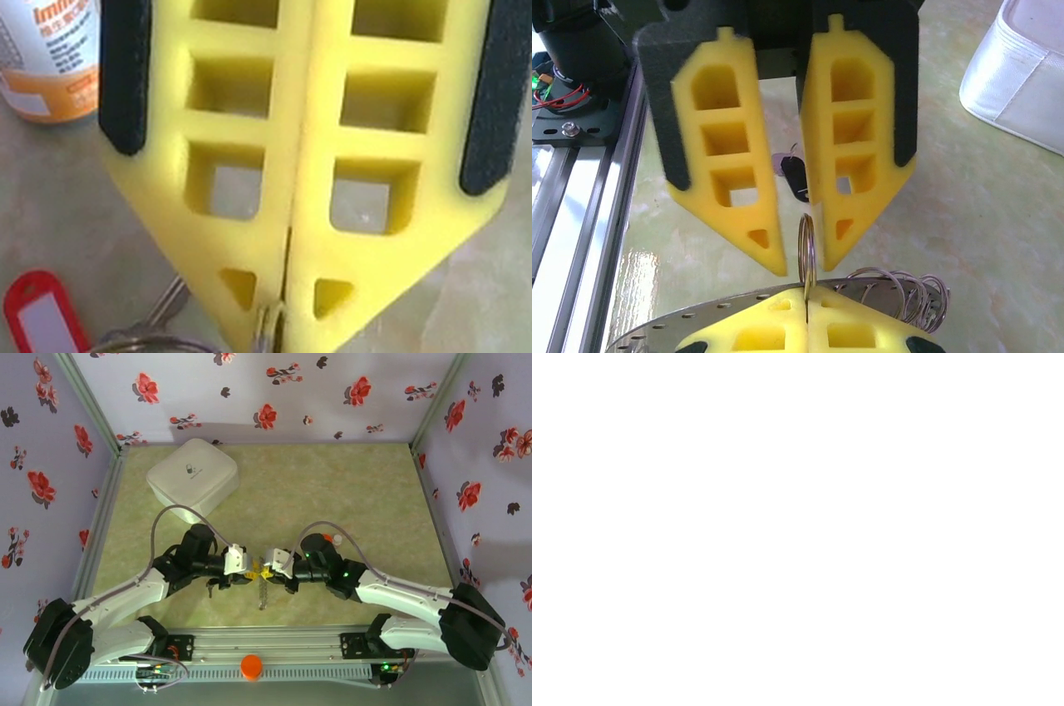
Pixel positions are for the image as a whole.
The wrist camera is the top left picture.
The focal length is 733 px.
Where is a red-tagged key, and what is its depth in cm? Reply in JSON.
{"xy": [39, 320], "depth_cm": 25.6}
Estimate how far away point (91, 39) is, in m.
0.288
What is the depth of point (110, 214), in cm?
28.3
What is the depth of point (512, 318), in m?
0.240
